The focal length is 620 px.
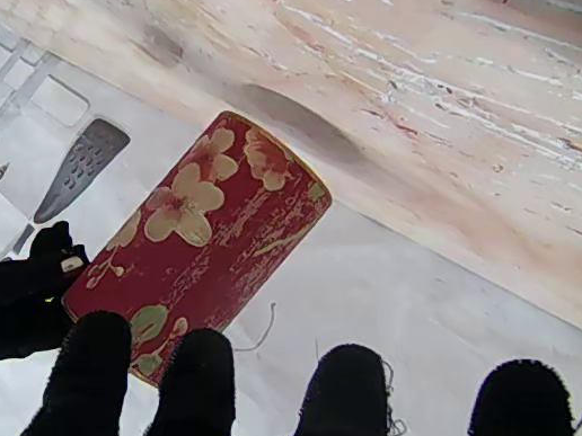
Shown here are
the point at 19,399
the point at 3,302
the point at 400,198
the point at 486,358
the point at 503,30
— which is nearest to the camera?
the point at 503,30

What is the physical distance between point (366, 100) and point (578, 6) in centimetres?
15.3

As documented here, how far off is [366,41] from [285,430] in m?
0.42

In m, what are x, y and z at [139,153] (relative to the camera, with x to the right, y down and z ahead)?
(-0.189, -0.081, 0.750)

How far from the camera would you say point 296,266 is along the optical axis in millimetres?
642

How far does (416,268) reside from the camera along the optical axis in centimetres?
61.5

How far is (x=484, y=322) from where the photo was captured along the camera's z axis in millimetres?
583

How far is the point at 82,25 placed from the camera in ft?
1.85

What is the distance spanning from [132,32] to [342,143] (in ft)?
0.61

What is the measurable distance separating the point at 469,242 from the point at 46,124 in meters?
0.59

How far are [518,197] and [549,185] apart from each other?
0.127 feet

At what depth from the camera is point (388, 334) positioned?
0.60 meters

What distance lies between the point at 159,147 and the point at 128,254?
0.41 metres

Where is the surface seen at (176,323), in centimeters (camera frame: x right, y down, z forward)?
(-6.9, 6.4, 36.4)

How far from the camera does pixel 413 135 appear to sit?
33.4 cm

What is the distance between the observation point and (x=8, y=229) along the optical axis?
0.77 m

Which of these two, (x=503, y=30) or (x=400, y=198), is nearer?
(x=503, y=30)

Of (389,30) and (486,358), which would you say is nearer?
(389,30)

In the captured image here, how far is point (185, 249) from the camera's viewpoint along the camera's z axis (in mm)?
361

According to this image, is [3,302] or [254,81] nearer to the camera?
[3,302]

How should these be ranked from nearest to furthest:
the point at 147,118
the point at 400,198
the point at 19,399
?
the point at 400,198
the point at 19,399
the point at 147,118

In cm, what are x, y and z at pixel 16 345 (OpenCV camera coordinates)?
(-17.5, 8.2, 36.6)

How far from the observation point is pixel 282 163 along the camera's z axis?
1.231ft
